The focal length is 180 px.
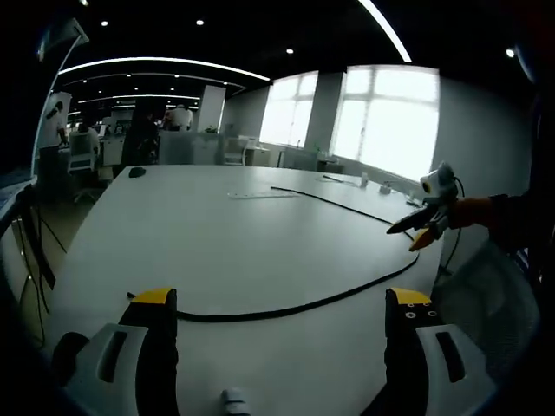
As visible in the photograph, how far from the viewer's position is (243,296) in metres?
0.224

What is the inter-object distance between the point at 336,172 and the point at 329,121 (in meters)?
0.965

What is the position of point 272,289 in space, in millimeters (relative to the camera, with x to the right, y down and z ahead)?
(-11, 115, 249)

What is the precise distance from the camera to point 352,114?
2.595 meters

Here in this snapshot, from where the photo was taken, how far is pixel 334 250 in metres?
0.386

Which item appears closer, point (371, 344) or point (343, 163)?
point (371, 344)

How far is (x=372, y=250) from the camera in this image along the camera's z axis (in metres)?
0.405

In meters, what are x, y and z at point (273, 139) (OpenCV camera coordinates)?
(-0.168, -1.731, 4.257)

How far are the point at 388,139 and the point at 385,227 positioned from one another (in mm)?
2271

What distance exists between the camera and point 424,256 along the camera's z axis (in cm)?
40.4

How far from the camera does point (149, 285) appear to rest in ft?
0.622

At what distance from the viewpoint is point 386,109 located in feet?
6.904

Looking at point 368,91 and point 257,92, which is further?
point 257,92

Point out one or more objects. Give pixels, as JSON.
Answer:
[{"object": "cable", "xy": [302, 308]}]

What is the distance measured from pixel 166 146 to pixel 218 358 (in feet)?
3.767

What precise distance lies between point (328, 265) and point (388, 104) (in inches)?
112.24

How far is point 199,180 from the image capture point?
709mm
